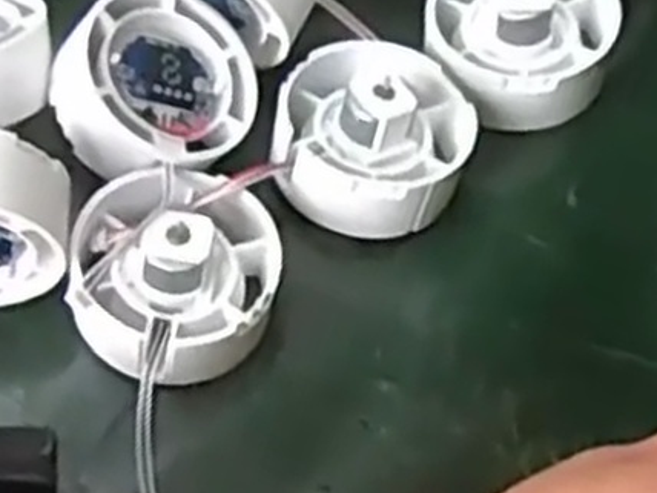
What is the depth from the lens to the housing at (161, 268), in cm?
32.2
